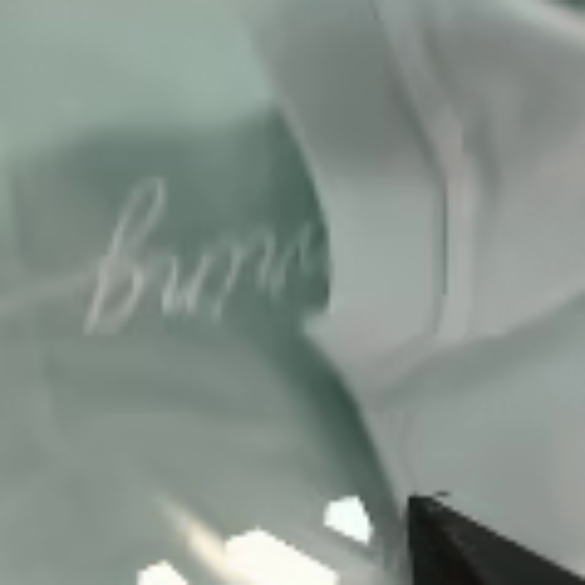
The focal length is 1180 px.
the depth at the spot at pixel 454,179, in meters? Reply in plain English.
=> The spot at pixel 454,179 is at a depth of 0.356 meters.
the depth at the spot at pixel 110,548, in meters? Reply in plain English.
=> The spot at pixel 110,548 is at a depth of 0.307 meters.
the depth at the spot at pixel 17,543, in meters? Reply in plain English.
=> The spot at pixel 17,543 is at a depth of 0.292 meters.
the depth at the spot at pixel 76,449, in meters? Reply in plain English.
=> The spot at pixel 76,449 is at a depth of 0.298 meters.
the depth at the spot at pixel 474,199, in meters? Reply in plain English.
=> The spot at pixel 474,199 is at a depth of 0.361 meters.
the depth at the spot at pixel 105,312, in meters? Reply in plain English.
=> The spot at pixel 105,312 is at a depth of 0.297 meters.
